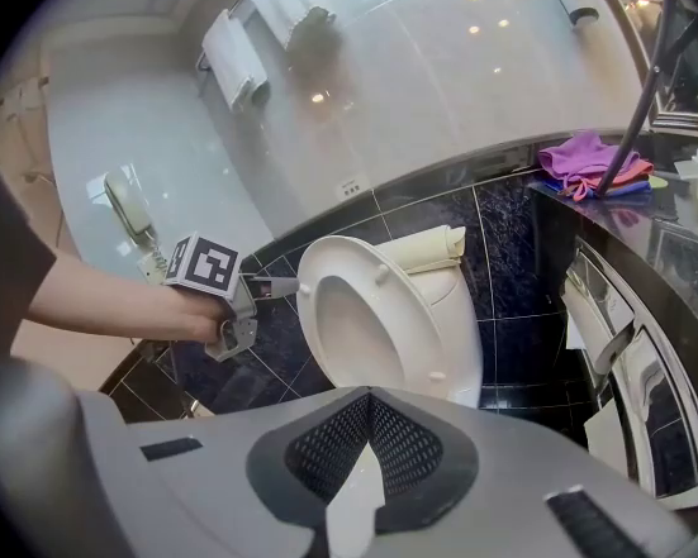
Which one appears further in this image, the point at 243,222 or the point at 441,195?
the point at 243,222

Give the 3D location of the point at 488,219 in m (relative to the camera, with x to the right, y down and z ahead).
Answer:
(0.314, -0.142, 0.361)

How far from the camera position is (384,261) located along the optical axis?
0.316 metres

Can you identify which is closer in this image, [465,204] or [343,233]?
[465,204]

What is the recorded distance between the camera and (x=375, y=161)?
416 mm

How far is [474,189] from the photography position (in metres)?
0.344

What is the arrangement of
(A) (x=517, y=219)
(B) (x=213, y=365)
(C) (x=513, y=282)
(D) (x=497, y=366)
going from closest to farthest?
(A) (x=517, y=219), (C) (x=513, y=282), (B) (x=213, y=365), (D) (x=497, y=366)

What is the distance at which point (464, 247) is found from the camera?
1.273 feet

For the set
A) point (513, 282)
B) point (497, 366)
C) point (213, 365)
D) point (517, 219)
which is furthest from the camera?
point (497, 366)

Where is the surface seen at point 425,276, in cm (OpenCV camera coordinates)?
(16.6, -0.7, 39.6)

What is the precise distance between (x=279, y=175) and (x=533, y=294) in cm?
82.9

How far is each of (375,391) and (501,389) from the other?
0.902m

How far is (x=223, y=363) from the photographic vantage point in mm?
520

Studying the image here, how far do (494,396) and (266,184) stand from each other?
1215mm

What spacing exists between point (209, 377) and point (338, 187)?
668mm

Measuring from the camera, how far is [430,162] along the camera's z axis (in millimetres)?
362

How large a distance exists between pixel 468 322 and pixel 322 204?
1.694ft

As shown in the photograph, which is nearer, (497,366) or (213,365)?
(213,365)

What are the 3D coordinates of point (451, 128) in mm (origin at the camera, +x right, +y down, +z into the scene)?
(199, -313, 301)

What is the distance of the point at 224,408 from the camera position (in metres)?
0.480

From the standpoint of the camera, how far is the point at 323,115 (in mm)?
402

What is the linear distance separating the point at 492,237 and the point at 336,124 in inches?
18.30

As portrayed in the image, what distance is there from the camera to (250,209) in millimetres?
677
